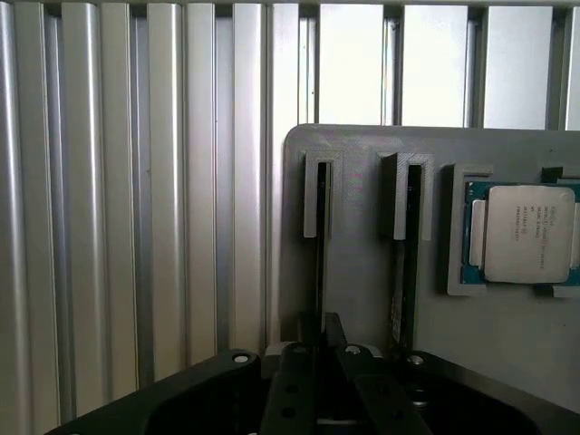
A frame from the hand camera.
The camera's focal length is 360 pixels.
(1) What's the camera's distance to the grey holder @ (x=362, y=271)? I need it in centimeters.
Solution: 16.5
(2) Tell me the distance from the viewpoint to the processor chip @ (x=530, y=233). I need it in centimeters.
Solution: 15.0
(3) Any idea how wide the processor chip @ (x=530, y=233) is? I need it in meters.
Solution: 0.037
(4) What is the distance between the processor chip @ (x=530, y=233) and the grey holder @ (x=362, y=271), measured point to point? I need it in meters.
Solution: 0.072
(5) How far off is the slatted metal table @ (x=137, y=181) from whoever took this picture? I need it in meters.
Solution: 0.173
